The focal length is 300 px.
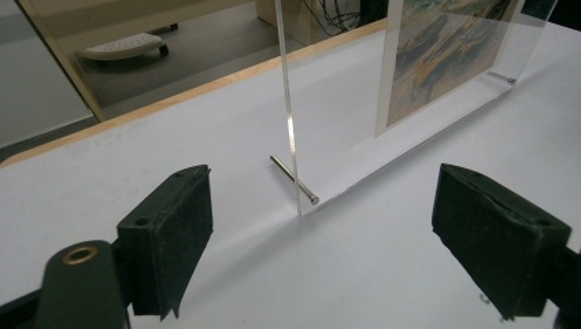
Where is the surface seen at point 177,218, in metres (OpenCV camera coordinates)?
(-0.028, 0.013, 0.073)

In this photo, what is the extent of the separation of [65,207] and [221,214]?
146 millimetres

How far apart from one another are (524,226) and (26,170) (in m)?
0.399

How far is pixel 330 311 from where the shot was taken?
20.3cm

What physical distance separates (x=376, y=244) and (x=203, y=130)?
217 mm

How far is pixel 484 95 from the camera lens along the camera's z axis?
0.364 meters

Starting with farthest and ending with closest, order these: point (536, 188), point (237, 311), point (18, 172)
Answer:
point (18, 172) > point (536, 188) > point (237, 311)

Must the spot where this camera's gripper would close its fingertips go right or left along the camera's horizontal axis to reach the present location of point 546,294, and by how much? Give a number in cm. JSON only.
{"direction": "right", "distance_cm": 4.6}

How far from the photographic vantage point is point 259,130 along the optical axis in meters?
0.331

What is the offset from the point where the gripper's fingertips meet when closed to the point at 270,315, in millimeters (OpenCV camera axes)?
(-23, 96, 89)

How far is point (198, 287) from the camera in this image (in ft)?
0.713

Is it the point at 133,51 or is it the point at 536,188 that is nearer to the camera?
the point at 536,188

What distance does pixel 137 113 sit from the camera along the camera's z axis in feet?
1.277

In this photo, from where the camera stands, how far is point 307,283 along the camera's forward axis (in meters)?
0.216

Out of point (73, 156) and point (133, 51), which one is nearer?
point (73, 156)

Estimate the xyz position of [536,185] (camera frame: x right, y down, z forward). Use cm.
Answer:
(22.4, 1.9, 26.9)

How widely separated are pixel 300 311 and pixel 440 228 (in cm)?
14.3

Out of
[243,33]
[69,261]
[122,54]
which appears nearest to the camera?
[69,261]

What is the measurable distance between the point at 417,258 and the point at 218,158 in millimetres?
203

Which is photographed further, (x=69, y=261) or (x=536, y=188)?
(x=536, y=188)

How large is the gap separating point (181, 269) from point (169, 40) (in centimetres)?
203.0

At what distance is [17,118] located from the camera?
1.070 m

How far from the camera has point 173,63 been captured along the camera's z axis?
1.623 m

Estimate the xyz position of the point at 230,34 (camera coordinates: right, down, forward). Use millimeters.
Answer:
(-372, -804, 1838)

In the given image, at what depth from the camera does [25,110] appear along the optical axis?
1.072 meters

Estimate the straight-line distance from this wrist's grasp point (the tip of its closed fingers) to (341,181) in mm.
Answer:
170

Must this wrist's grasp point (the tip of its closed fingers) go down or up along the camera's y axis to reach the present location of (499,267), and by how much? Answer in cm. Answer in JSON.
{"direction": "down", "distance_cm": 1.7}
